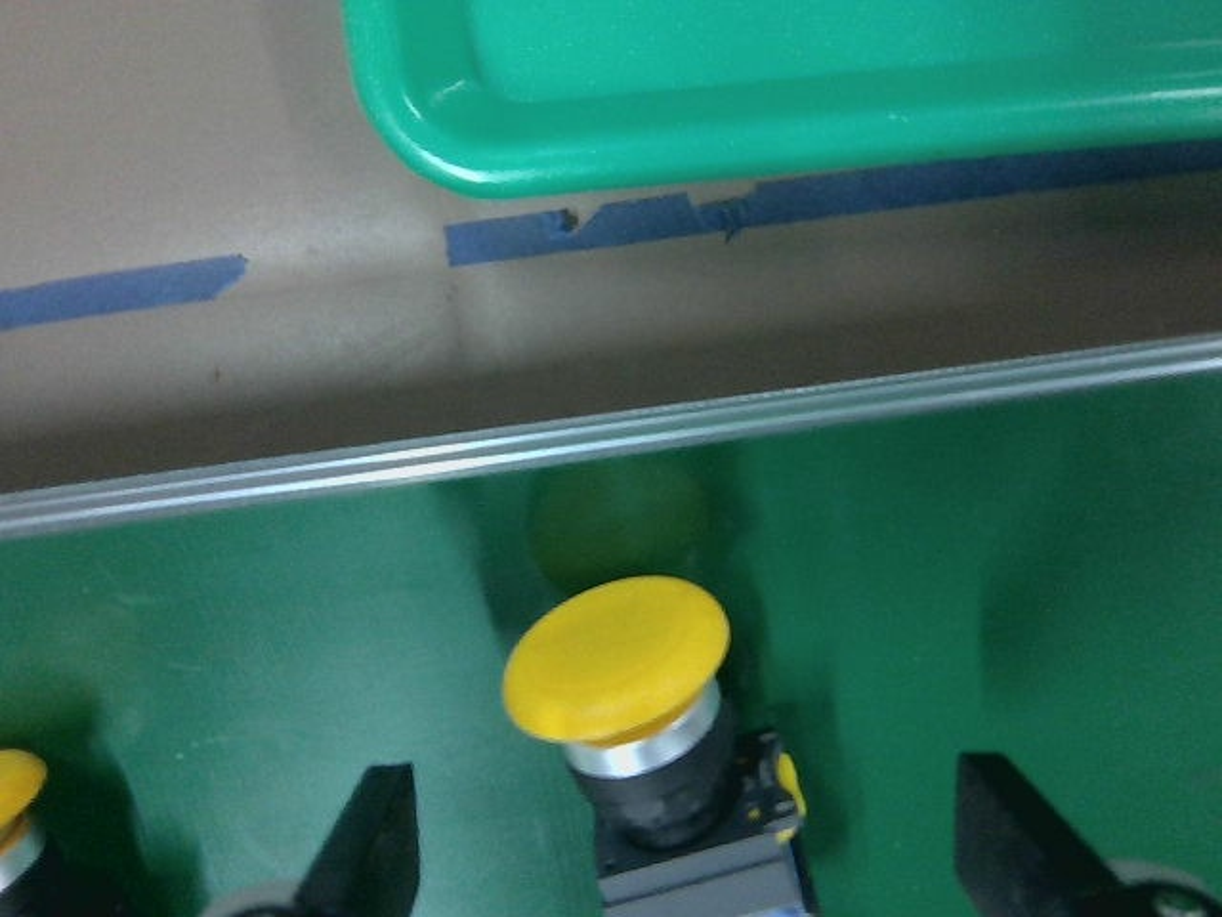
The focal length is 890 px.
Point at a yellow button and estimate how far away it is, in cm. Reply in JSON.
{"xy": [621, 658], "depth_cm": 15.2}
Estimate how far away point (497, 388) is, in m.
0.223
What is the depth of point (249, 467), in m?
0.179
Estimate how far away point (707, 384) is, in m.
0.221
